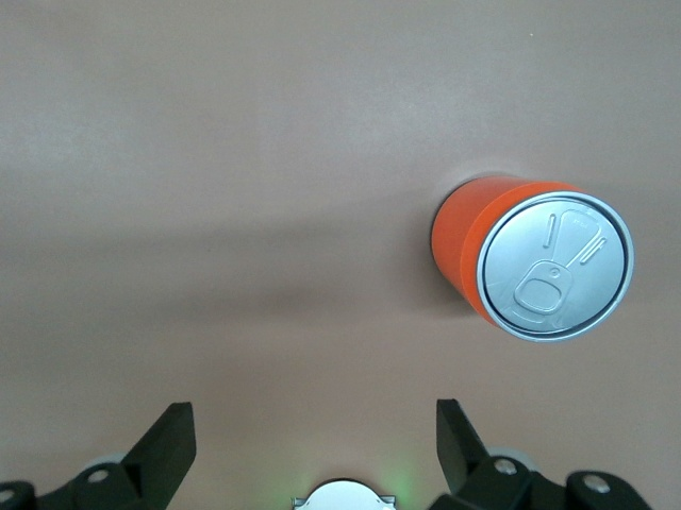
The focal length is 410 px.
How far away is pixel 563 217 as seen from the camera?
0.454 m

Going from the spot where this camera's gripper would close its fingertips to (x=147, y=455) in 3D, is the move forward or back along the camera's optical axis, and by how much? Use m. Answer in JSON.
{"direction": "back", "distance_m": 0.047}

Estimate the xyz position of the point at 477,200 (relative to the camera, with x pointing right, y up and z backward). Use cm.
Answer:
(17.1, 7.2, -52.5)

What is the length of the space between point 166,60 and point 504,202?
0.502 m

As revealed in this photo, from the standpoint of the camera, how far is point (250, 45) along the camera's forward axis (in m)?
0.577

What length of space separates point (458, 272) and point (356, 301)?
201mm

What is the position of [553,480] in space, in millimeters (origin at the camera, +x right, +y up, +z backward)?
(379, -405, -735)

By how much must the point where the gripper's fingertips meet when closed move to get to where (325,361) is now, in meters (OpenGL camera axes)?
(-0.020, -0.117, -0.527)

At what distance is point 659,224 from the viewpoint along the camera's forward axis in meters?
0.625

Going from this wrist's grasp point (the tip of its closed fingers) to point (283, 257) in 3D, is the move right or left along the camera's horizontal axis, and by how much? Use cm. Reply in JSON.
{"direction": "left", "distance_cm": 8.3}

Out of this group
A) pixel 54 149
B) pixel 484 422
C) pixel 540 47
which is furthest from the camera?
pixel 484 422

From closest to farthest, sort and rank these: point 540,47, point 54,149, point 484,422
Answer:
1. point 540,47
2. point 54,149
3. point 484,422

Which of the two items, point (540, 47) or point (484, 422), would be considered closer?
point (540, 47)

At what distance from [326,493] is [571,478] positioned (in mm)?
722

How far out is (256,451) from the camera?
0.737 metres

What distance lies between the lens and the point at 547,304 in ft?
1.560

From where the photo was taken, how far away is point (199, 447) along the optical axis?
737 millimetres

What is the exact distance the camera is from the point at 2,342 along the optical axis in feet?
2.276

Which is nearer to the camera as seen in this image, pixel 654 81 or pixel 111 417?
pixel 654 81

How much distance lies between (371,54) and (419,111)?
0.103 metres

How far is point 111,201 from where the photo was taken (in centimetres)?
63.3

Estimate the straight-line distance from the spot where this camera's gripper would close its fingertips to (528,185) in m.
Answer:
0.422

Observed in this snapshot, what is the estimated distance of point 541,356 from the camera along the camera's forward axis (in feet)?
2.232

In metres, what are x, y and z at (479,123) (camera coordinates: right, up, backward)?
(0.198, 0.193, -0.596)

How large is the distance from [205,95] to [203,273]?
0.271m

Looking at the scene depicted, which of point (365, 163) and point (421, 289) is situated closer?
point (365, 163)

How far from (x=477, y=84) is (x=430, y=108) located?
7.3cm
